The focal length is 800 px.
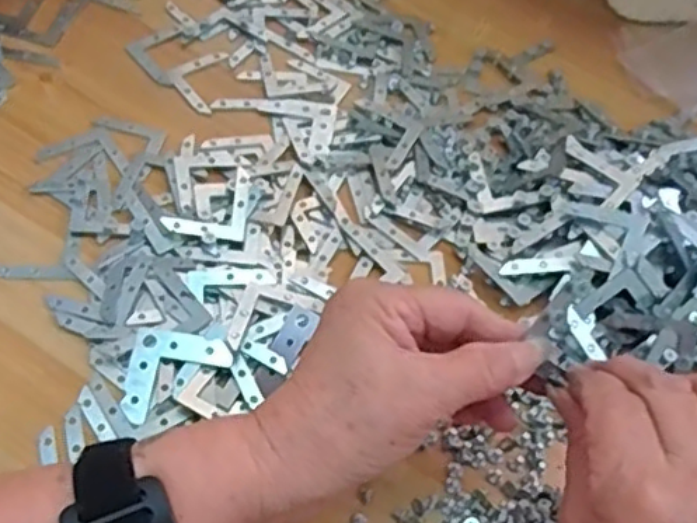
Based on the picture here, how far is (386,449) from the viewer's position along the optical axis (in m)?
0.273

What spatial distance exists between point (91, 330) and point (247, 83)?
199 millimetres

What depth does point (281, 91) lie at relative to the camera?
49.5cm

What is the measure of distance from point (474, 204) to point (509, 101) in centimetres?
9.4

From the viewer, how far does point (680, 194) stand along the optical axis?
18.11 inches

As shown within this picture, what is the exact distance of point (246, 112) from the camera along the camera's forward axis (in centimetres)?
48.3

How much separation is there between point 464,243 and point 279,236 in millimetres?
100

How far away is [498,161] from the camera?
480 millimetres

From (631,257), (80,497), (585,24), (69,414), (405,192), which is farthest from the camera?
(585,24)

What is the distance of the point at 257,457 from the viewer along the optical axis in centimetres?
26.7

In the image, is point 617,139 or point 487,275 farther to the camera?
point 617,139

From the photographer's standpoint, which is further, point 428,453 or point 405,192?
point 405,192

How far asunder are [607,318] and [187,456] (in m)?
0.242

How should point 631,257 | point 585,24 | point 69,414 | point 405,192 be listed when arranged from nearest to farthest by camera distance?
point 69,414 → point 631,257 → point 405,192 → point 585,24

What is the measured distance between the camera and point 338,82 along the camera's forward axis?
1.672 ft

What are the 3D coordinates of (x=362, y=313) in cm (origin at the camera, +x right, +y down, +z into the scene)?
(0.5, 1.9, 28.9)

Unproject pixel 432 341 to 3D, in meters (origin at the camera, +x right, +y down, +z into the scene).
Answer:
(0.031, 0.031, 0.304)

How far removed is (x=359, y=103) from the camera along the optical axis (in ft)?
1.618

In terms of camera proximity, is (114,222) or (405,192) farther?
(405,192)

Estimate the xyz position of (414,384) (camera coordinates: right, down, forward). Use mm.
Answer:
(22, 42, 273)

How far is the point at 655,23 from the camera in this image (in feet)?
1.927

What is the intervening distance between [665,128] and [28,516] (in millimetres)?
423
